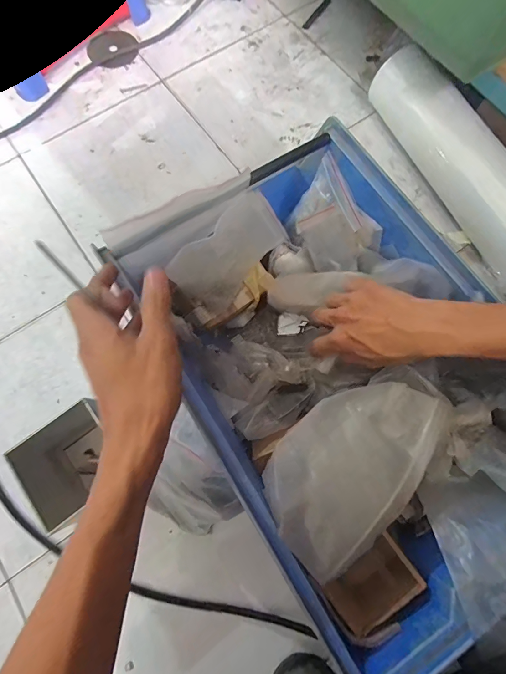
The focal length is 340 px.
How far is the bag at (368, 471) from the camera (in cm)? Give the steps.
Opposite edges: (445, 401), (299, 561)
Physical size ~ 19.8 cm
Apparent size = sqrt((445 - 299)**2 + (561 - 401)**2) = 217 px
Depth = focal length * physical size / apparent size = 340 * 19.8 / 217 = 31.0 cm
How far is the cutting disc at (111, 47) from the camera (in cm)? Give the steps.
Opposite edges: (86, 51), (137, 51)
Physical size ~ 10.4 cm
Apparent size = 137 - 86 = 51 px
Depth = focal length * physical size / apparent size = 340 * 10.4 / 51 = 69.3 cm
